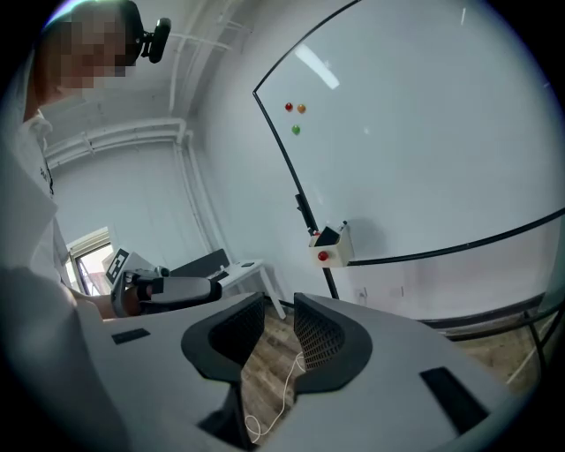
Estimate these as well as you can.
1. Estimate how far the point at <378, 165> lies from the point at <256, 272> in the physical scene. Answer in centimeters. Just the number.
135.7
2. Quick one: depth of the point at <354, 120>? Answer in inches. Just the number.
11.7
